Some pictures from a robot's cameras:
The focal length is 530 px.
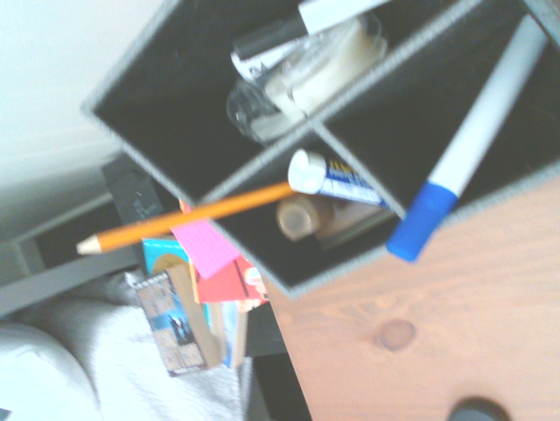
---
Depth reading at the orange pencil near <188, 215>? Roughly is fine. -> 24 cm
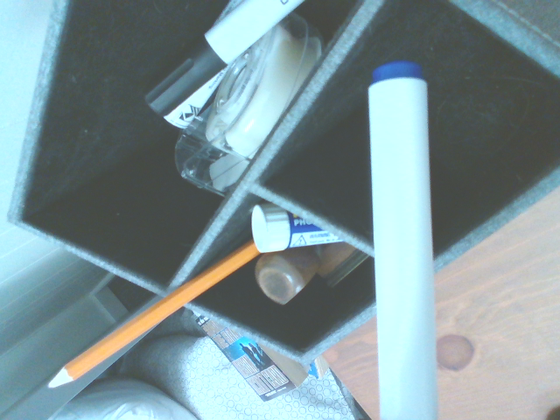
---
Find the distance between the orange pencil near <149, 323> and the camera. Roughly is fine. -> 21 cm
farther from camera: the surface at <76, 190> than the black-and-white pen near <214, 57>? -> yes
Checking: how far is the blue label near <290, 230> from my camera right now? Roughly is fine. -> 20 cm
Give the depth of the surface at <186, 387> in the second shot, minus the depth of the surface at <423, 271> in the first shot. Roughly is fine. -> 75 cm
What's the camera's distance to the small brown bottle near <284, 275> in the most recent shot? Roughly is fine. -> 22 cm
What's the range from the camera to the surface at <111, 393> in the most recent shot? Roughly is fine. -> 101 cm
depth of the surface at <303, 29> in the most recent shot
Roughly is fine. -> 21 cm
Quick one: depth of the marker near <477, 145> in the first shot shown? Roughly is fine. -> 21 cm
